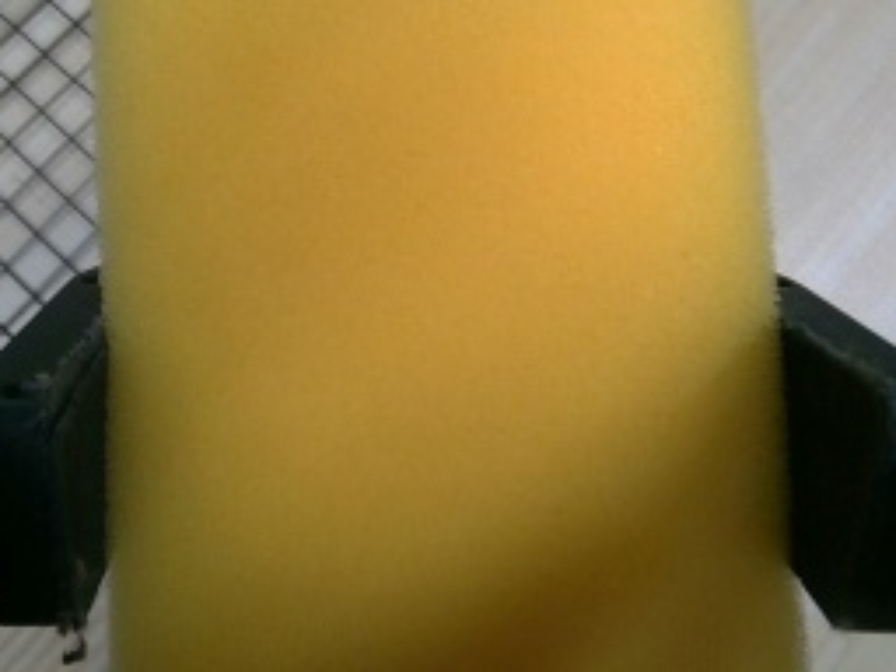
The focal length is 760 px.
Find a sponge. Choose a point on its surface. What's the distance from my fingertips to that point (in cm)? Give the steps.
Where the fingertips would meet: pixel (422, 302), depth ≈ 11.4 cm
Sponge: pixel (446, 463), depth ≈ 7.2 cm
Ahead = object depth - fingertip depth = 7.2 - 11.4 = -4.2 cm
Right of the fingertips ≈ -0.1 cm
Down from the fingertips ≈ 1.3 cm
Total distance = √(ahead² + right² + down²) = √((-4.2)² + (-0.1)² + 1.3²) = 4.4 cm
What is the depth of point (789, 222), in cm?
22.0
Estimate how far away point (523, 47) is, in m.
0.071
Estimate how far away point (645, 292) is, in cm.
7.3
